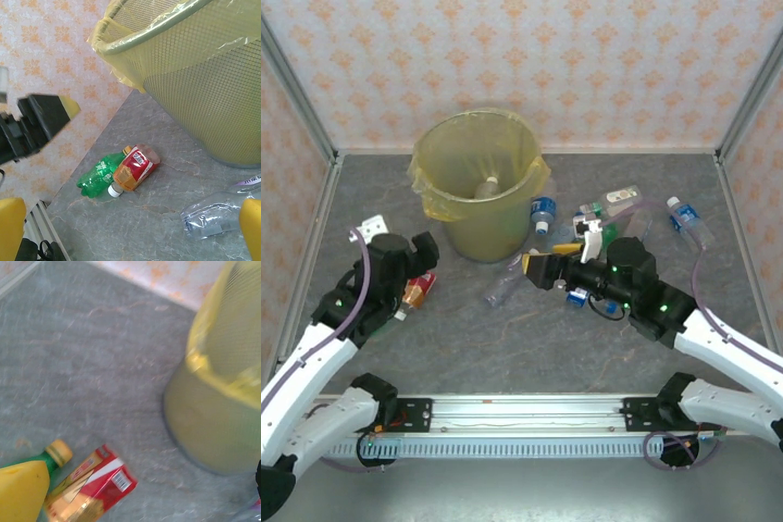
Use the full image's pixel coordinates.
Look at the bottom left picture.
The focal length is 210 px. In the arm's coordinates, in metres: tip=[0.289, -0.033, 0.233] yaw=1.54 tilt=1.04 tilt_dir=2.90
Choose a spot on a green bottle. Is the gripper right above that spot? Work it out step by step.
Green bottle: at (58, 451)
Where the gripper would land: (102, 500)
Offset right in the picture ≈ -0.055 m
Offset up in the picture ≈ 0.051 m
Picture right, in the arm's axes = (cos(yaw), sin(yaw)) = (cos(1.54), sin(1.54)) = (0.031, 1.000)
Picture up, in the arm's axes = (-sin(yaw), cos(yaw)) = (-1.000, 0.031)
Move = offset right × picture right + offset up × picture up = -0.055 × (0.031, 1.000) + 0.051 × (-1.000, 0.031) = (-0.053, -0.053) m
New position = tip + move = (0.289, -0.033) + (-0.053, -0.053) = (0.236, -0.086) m
Length of the move = √((-0.053)² + (-0.053)²) = 0.075 m
Lined up (within 0.02 m)? 0.075 ≥ 0.02, so no
